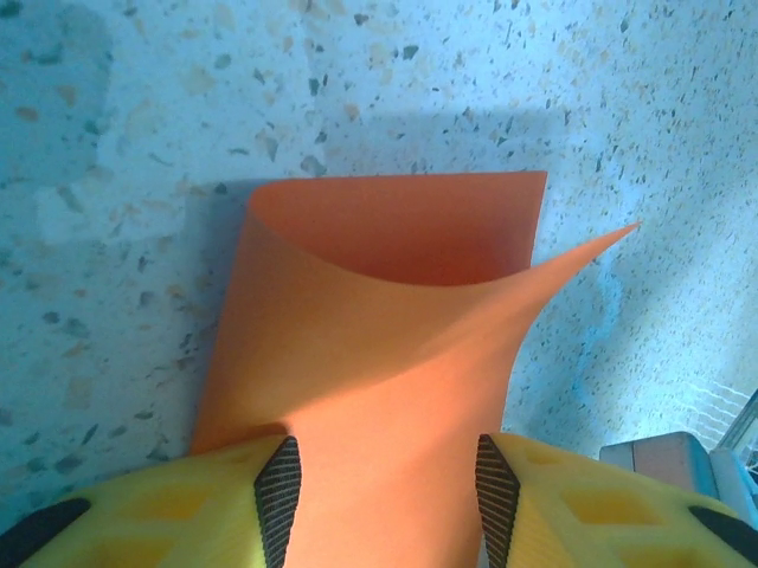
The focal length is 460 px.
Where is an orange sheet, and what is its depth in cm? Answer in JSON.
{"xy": [385, 296], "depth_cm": 9.5}
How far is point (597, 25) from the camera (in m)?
0.116
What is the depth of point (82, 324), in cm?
6.3
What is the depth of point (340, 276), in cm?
8.6
